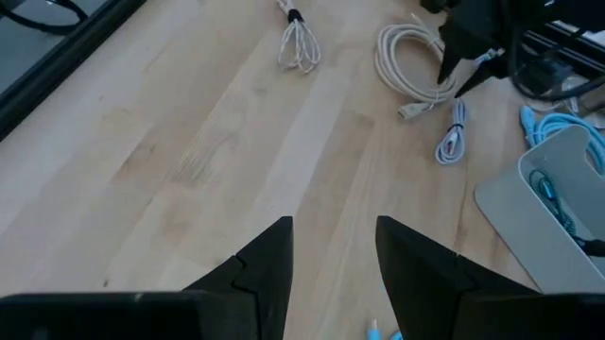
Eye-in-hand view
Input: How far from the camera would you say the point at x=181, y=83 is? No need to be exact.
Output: Close to 37 cm.
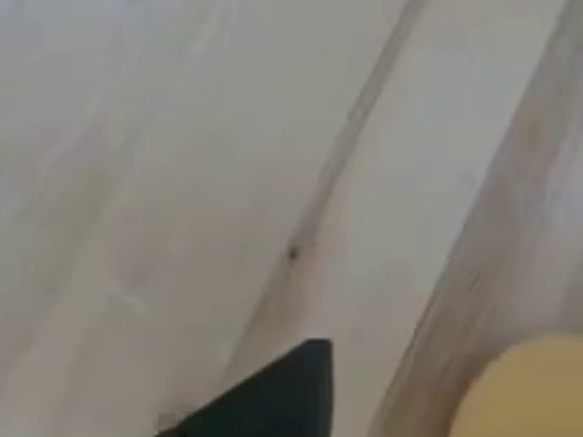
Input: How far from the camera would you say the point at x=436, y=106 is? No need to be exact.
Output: Close to 20 cm.
